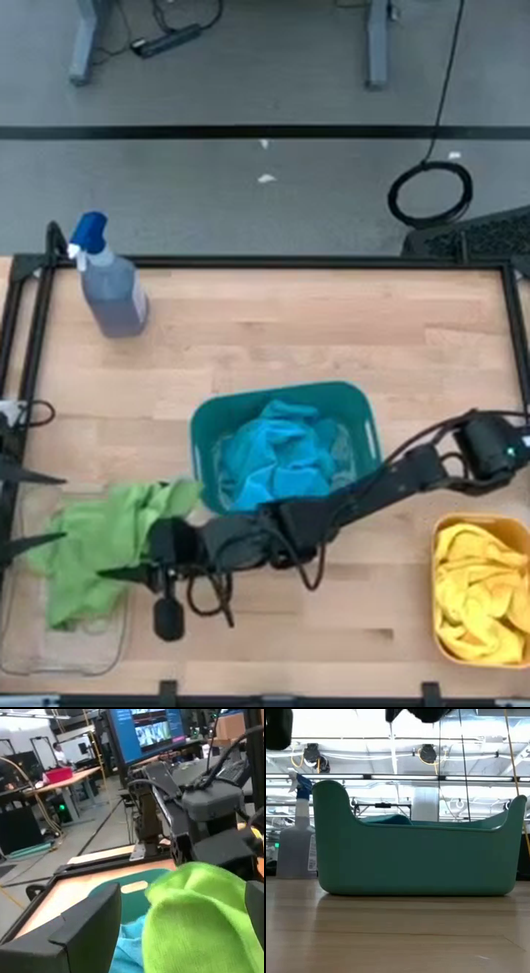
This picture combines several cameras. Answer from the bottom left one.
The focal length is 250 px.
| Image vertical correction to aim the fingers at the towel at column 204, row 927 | Down |
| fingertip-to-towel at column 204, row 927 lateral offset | 22 mm to the right |
